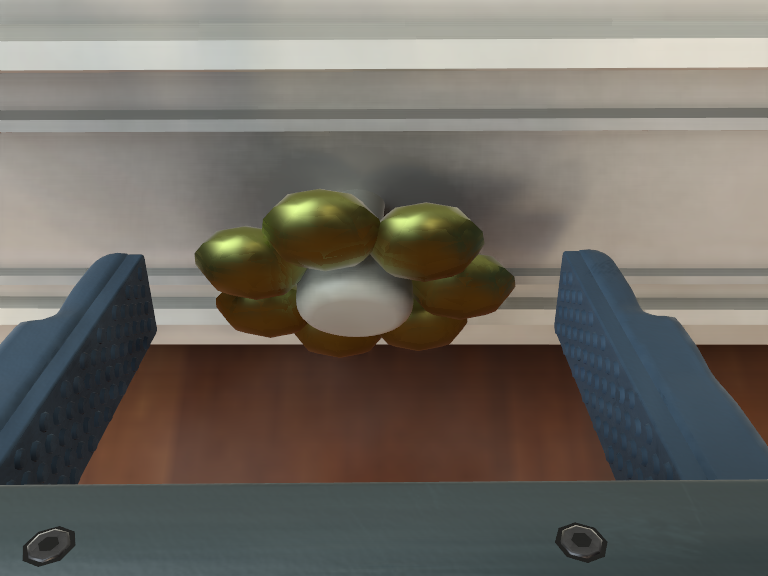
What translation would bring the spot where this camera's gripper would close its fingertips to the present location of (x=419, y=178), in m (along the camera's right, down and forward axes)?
(0.015, -0.026, 0.002)

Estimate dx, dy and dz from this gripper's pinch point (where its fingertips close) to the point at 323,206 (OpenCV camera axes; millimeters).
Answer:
(-4, -16, -30)

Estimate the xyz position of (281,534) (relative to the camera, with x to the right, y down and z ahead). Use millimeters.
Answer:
(-10, 24, 70)

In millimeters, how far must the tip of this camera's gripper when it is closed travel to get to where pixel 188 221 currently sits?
49

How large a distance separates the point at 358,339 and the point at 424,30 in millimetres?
80

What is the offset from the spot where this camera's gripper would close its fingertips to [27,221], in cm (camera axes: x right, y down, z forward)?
(-8.2, -1.7, 1.8)

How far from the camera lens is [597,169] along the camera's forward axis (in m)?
0.162

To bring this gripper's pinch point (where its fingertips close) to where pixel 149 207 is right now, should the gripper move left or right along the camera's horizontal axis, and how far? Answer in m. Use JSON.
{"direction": "left", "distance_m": 0.050}

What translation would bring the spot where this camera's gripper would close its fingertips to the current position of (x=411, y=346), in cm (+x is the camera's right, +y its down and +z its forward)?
(1.3, 1.4, 1.8)

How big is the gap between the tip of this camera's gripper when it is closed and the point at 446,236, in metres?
0.033

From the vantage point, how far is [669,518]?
0.072 meters

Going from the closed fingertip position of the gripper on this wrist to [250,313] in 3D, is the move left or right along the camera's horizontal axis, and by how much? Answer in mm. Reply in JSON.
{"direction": "left", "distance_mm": 24}

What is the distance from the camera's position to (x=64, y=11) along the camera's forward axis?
0.406 feet

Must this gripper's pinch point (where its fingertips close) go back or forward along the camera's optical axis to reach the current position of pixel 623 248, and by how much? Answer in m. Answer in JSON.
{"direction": "forward", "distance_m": 0.029}

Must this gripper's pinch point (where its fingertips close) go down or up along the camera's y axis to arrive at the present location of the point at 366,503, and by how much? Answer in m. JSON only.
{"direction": "down", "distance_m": 0.021}

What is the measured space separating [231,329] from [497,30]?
0.146 m

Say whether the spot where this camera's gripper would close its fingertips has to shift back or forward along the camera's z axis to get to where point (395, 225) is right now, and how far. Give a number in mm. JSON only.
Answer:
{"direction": "back", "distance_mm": 25}

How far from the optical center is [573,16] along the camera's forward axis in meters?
0.124

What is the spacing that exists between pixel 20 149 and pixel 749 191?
0.535ft

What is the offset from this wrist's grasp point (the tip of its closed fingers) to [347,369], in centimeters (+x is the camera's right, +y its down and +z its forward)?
(-0.8, 3.1, 12.1)
